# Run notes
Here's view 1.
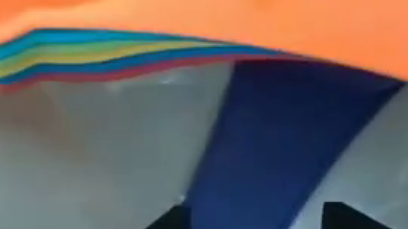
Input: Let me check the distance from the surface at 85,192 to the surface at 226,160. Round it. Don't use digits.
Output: five centimetres
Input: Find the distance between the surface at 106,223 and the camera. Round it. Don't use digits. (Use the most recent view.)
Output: sixteen centimetres
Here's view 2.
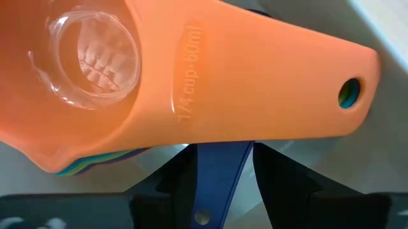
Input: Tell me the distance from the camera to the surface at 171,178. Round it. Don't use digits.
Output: seven centimetres
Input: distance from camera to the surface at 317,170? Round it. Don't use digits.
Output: thirteen centimetres
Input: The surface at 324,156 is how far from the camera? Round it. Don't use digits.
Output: thirteen centimetres
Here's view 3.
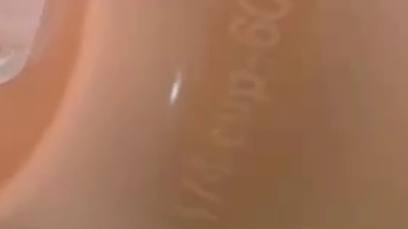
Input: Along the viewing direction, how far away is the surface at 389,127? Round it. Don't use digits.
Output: six centimetres
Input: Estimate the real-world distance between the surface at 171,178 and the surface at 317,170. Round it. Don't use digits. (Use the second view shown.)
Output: eleven centimetres
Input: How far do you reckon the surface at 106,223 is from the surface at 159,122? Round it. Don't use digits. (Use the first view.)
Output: four centimetres
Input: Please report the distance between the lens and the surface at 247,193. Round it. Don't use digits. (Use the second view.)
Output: fourteen centimetres
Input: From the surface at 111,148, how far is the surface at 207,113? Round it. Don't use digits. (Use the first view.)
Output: three centimetres
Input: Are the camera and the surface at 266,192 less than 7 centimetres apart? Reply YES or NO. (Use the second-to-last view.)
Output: NO
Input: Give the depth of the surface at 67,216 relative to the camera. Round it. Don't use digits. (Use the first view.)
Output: sixteen centimetres
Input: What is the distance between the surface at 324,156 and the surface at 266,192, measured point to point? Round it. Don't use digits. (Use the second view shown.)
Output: six centimetres
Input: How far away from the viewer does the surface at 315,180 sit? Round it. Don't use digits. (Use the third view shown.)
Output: six centimetres
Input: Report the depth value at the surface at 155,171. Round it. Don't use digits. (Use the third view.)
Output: six centimetres
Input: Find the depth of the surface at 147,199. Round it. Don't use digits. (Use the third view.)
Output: six centimetres
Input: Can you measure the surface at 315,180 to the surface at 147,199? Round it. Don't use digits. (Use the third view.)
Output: two centimetres
